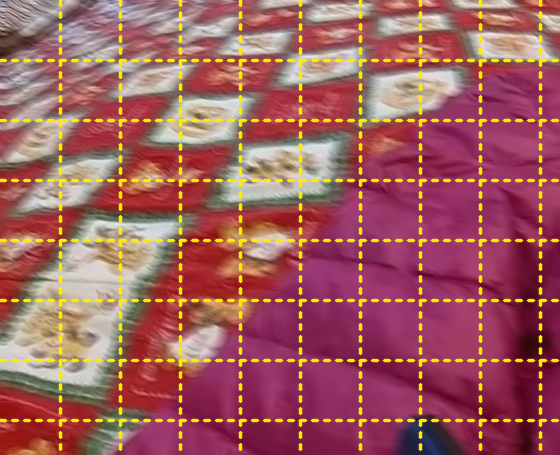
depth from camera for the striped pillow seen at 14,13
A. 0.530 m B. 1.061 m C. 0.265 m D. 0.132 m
B.
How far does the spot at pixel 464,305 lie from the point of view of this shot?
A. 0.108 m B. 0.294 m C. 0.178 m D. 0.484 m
C.
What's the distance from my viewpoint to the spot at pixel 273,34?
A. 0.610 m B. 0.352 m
A.
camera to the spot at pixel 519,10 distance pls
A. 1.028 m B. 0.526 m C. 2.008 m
B.
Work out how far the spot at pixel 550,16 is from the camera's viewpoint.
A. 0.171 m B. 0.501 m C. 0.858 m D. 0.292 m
B.
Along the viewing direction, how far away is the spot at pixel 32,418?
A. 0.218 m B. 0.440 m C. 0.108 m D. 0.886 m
A.
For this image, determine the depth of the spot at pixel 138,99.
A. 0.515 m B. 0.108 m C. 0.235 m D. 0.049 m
A.
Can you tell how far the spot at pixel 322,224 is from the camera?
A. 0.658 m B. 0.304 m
B.
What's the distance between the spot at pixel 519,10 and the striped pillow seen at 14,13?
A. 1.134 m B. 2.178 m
A.
